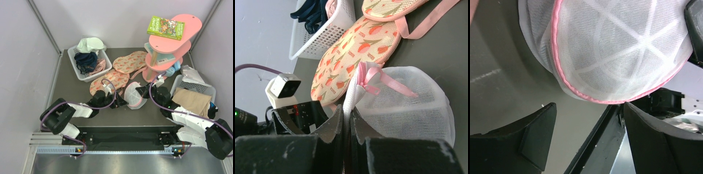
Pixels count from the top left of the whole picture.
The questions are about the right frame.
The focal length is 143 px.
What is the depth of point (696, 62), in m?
0.173
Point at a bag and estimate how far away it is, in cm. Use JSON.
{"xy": [615, 47], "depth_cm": 12.6}
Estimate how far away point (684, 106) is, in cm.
38.3
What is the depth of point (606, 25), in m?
0.117
